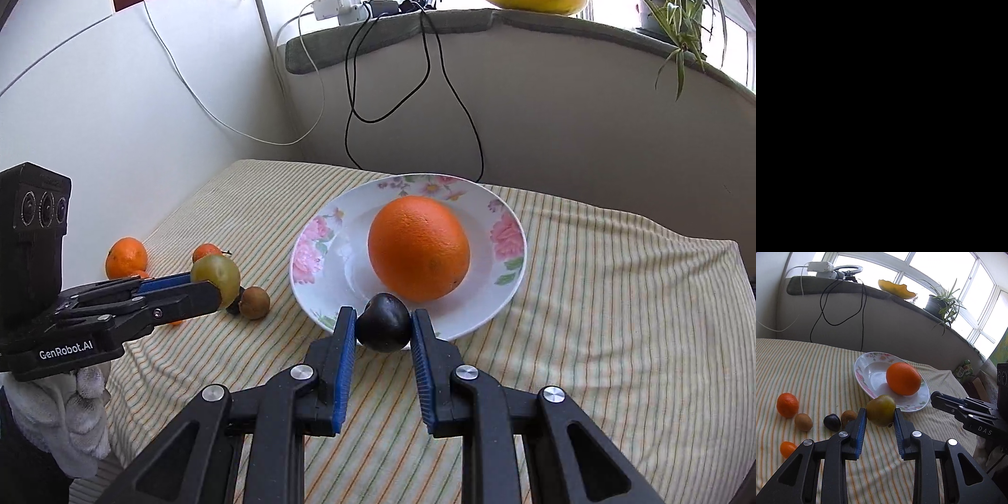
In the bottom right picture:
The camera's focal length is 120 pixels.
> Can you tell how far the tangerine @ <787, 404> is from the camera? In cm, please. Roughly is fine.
12 centimeters
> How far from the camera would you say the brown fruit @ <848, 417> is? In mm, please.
159 millimeters
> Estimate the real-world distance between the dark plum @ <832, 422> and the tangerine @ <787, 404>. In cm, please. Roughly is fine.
7 centimeters
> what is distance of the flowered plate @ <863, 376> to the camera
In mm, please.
233 millimeters
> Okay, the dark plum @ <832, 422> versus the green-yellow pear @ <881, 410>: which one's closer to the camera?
the green-yellow pear
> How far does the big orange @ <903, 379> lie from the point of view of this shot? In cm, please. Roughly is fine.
23 centimeters
